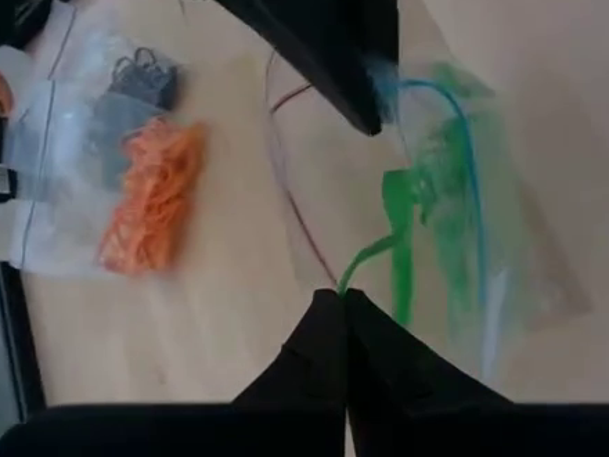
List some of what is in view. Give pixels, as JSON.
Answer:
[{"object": "green band", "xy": [373, 249]}]

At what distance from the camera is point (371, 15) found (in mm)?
118

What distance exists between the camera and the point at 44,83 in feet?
1.284

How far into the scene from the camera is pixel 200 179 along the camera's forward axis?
37.2 centimetres

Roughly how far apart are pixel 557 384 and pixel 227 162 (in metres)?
0.269

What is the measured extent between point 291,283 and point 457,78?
17.5cm

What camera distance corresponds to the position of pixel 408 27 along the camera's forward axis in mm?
298

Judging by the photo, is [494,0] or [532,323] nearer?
[532,323]

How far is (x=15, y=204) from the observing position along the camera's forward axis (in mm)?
427

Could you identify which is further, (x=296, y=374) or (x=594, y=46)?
(x=594, y=46)

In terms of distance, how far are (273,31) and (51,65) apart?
37.0cm

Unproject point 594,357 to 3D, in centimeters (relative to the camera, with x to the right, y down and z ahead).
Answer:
(15.2, 6.8, 23.2)

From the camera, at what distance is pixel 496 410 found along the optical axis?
0.126 ft

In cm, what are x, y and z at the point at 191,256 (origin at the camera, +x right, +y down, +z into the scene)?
(-9.3, 2.3, 36.9)

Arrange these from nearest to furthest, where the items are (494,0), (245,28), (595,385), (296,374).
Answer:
(296,374) < (595,385) < (494,0) < (245,28)

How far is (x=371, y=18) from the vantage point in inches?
4.68

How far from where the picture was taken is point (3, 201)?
42.1cm

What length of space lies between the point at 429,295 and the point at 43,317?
393 mm
